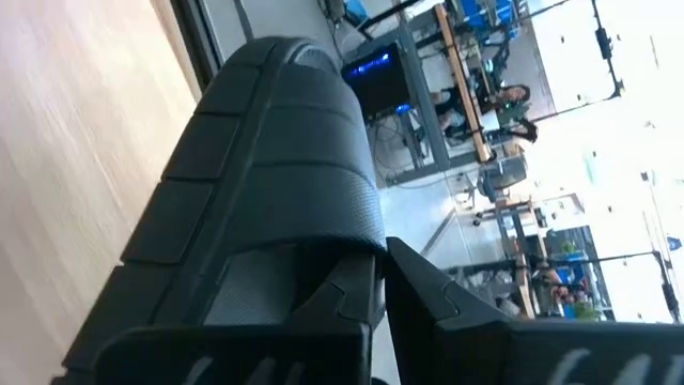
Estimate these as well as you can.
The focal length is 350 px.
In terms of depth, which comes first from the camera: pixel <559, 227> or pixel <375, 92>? pixel <375, 92>
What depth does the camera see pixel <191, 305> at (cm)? 8
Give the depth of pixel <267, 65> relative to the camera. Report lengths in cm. 13
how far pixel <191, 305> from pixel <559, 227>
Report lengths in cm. 455
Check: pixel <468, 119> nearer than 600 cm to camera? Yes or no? yes
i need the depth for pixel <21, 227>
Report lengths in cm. 14
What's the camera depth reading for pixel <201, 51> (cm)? 29
